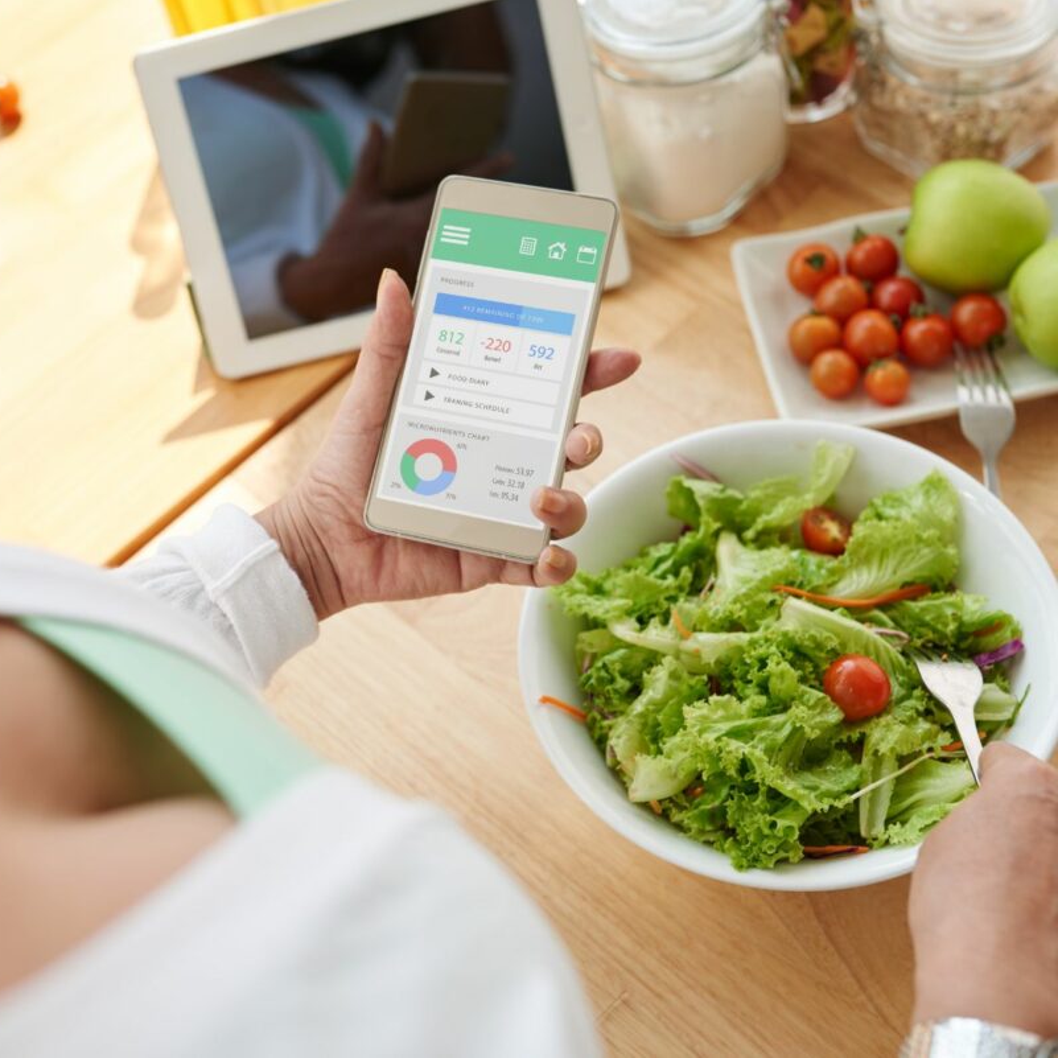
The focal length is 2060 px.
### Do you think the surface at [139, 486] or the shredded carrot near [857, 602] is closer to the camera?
shredded carrot near [857, 602]

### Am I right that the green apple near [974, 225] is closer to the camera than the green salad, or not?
no

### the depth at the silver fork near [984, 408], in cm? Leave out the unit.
98.5

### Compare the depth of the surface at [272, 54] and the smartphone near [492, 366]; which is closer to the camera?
smartphone near [492, 366]

